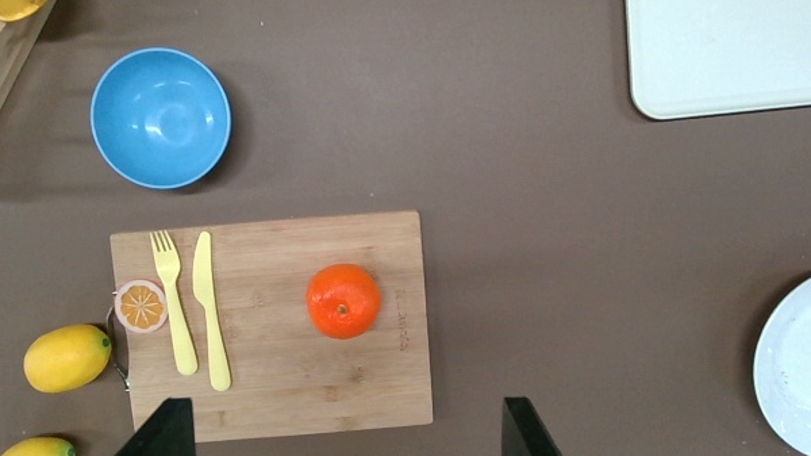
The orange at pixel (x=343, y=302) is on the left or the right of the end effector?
Should be left.
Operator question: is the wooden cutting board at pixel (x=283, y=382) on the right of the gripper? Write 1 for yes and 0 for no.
0
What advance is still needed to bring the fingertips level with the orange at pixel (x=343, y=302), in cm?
Around 33.7 cm forward.
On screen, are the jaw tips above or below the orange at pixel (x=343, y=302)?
In the camera image, the jaw tips are below the orange at pixel (x=343, y=302).
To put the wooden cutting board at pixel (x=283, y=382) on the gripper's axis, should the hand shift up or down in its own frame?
Go down.
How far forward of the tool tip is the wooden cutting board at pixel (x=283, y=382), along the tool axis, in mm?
Something like 395 mm.
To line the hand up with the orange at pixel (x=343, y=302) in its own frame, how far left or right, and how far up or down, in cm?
Move the gripper 2.8 cm left and 5.5 cm down.
